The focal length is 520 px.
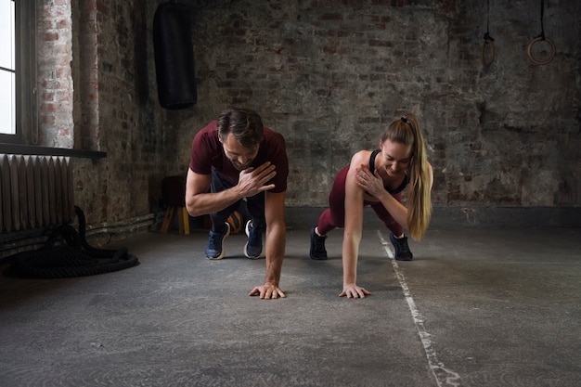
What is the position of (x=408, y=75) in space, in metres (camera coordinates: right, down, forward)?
(1.50, -1.49, 6.54)

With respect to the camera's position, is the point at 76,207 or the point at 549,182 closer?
the point at 76,207

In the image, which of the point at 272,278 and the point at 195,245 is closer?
the point at 272,278

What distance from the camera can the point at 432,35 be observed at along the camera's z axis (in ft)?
21.3

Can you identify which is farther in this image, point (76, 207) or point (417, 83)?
point (417, 83)

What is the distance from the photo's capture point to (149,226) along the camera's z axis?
6020 millimetres

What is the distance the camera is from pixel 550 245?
4902mm

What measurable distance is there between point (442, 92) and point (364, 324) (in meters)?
4.90

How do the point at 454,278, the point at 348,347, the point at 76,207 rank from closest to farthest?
the point at 348,347, the point at 454,278, the point at 76,207

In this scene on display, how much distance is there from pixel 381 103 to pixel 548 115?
6.88ft

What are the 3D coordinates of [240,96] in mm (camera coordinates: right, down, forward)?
(-628, -1220, 6523)

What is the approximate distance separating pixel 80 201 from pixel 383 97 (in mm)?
3851

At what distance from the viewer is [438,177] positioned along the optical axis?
657 cm

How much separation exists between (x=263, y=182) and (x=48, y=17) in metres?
3.07

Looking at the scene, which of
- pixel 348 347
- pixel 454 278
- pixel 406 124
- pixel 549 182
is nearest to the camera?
pixel 348 347

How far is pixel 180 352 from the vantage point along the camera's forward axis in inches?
76.0

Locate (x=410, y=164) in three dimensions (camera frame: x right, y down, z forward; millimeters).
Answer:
(671, -161, 2881)

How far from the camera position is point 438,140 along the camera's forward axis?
259 inches

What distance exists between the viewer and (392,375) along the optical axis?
1.70m

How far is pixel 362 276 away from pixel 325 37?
397cm

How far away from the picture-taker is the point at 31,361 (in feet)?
6.05

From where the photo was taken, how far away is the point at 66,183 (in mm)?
4246

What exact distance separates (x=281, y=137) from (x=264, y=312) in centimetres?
97
